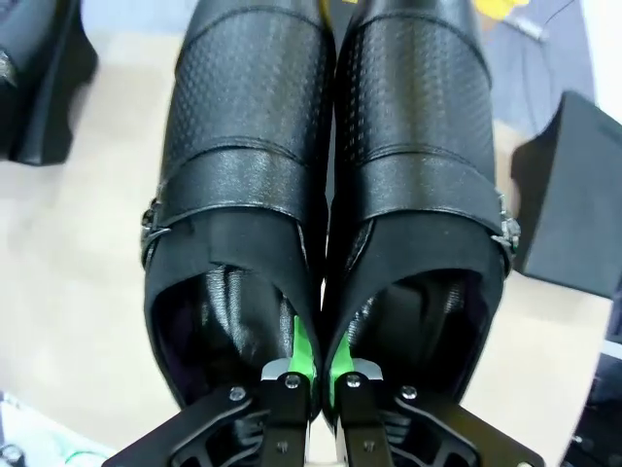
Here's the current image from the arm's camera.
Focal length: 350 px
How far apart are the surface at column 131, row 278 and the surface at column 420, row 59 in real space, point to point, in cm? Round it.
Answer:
Around 41cm
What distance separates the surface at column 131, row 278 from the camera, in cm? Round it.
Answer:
Around 40cm
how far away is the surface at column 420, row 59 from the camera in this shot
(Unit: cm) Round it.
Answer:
Around 12cm
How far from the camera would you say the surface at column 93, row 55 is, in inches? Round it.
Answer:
Around 15in
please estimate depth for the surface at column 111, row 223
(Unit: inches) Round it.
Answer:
Around 16in
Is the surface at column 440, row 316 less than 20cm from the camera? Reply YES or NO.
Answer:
YES
